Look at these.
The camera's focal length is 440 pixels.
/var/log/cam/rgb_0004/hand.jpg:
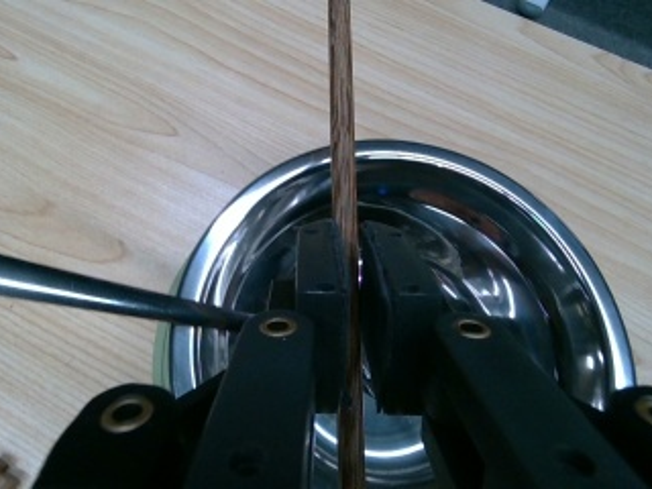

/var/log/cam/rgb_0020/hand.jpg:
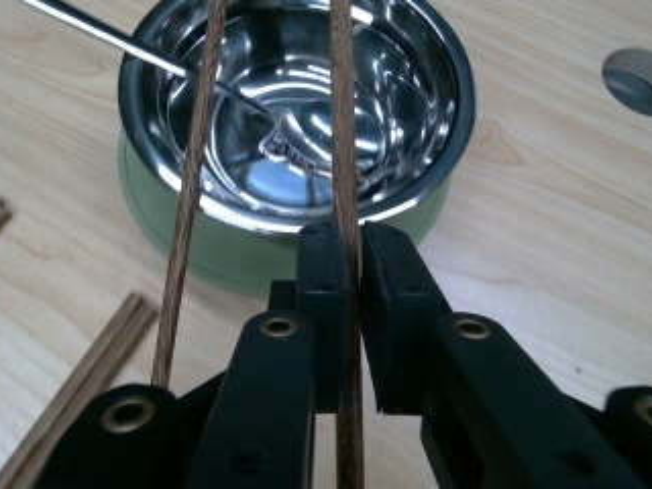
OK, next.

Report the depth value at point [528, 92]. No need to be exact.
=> 246 millimetres
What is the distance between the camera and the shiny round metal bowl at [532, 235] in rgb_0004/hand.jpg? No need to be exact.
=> 155 millimetres
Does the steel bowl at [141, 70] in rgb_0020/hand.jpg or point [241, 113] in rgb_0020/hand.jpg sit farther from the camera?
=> Point [241, 113] in rgb_0020/hand.jpg
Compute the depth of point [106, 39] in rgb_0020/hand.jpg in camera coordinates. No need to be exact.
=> 164 millimetres
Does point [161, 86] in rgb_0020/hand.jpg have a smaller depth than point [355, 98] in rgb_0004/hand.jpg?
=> Yes
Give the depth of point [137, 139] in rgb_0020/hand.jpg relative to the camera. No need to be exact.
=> 155 millimetres
